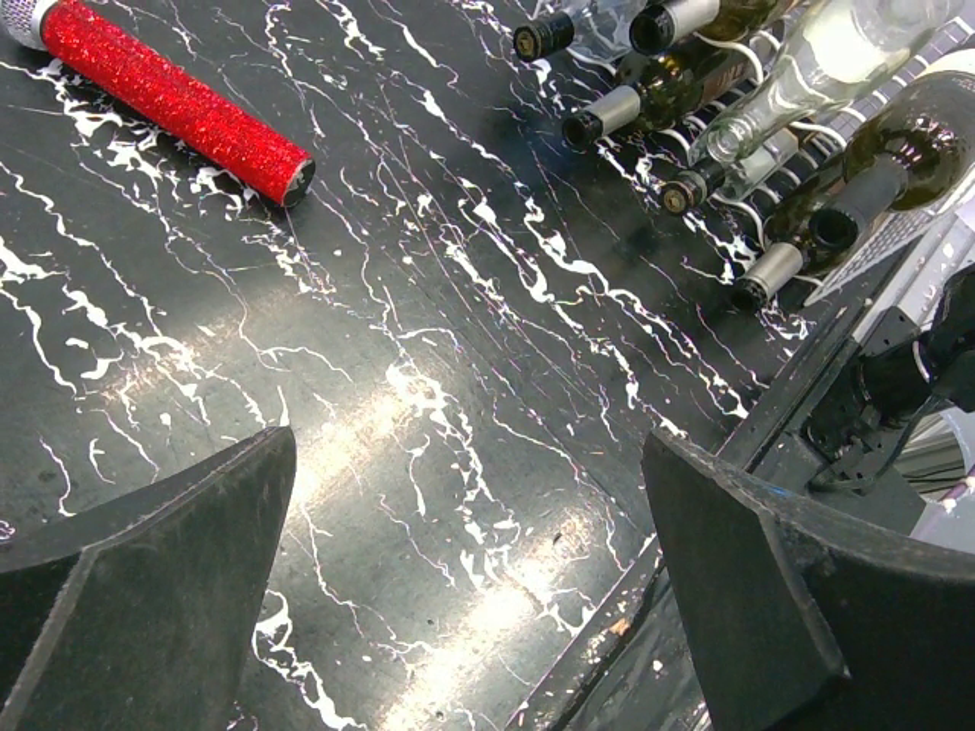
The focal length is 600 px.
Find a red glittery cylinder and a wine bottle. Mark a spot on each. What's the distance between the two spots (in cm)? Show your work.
Red glittery cylinder: pixel (79, 37), depth ≈ 37.9 cm
Wine bottle: pixel (668, 84), depth ≈ 49.6 cm
Difference in the image plane ≈ 41.6 cm
Depth difference = 49.6 - 37.9 = 11.7 cm
Straight-line distance = √(difference in the image plane² + depth difference²) = √(41.6² + 11.7²) = 43.2 cm
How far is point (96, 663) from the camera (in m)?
0.07
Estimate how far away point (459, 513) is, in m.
0.37
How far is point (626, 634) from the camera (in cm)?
37.3
